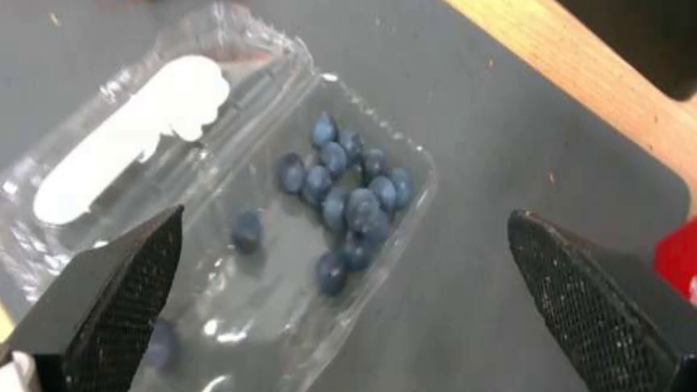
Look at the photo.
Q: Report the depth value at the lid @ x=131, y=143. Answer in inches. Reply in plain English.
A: Relative to the camera, the lid @ x=131, y=143 sits at a depth of 9.1 in.
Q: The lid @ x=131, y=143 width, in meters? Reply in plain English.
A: To fit around the lid @ x=131, y=143, the fingers should spread 0.097 m.
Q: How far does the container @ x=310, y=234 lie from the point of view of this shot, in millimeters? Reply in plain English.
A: The distance between the lens and the container @ x=310, y=234 is 255 mm.
